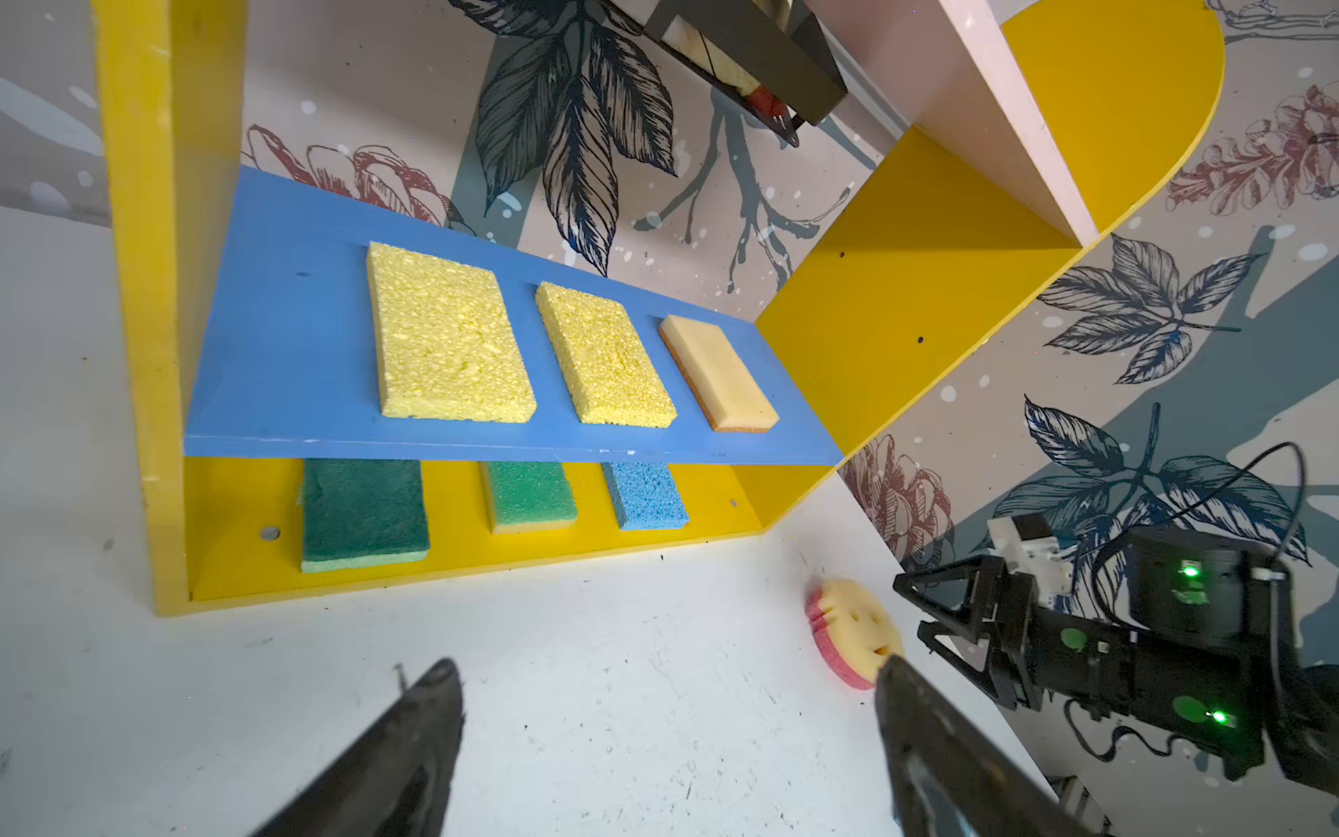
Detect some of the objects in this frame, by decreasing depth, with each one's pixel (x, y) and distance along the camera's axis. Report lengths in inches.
pink and yellow sponge: [853, 633]; 19.4 in
blue sponge: [645, 496]; 18.4 in
beige sponge: [729, 397]; 15.5 in
green sponge: [522, 496]; 15.0 in
yellow sponge: [609, 376]; 13.0 in
green sponge: [358, 513]; 12.0 in
yellow sponge: [448, 349]; 10.3 in
yellow and blue shelf: [250, 355]; 8.4 in

